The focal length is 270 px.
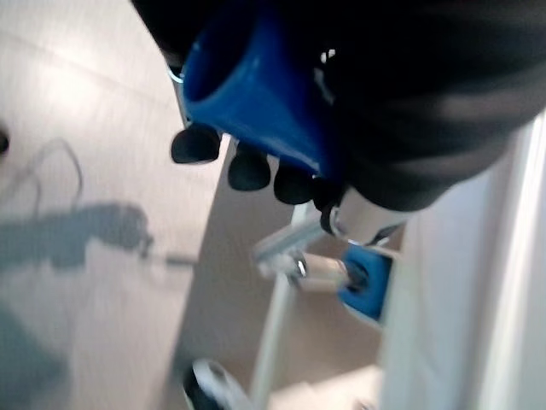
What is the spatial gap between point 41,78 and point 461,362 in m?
0.554

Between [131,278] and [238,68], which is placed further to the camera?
[131,278]

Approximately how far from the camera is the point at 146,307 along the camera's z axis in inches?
18.63

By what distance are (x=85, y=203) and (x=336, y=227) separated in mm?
444

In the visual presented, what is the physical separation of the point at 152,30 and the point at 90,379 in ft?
1.809

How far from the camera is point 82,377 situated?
1.395 ft

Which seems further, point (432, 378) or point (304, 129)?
point (432, 378)

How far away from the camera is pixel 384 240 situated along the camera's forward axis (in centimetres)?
8.4

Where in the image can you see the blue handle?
[247, 86]

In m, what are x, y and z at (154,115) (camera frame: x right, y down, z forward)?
(-0.204, -0.171, 0.439)

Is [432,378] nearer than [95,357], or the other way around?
[432,378]

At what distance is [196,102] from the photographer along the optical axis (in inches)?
2.42

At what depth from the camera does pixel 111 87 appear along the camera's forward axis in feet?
1.321

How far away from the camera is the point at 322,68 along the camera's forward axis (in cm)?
6.1

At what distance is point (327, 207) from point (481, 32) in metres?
0.059

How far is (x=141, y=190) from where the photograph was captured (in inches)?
17.47

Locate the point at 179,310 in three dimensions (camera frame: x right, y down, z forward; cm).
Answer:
(-19.0, 17.3, 51.0)

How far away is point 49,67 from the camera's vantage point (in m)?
0.366
